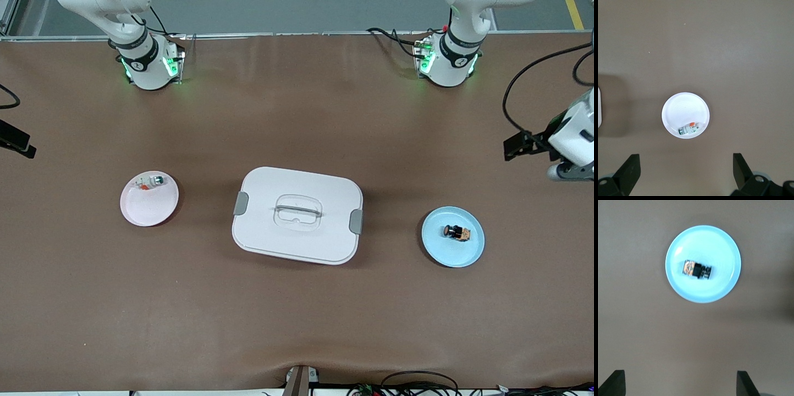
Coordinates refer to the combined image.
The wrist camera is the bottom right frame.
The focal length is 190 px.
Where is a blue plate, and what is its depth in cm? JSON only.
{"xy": [726, 246], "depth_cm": 46.4}
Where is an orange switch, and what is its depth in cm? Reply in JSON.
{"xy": [697, 269], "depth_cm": 45.5}
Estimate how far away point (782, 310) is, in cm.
51.0
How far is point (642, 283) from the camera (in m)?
0.502
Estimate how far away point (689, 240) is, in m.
0.463
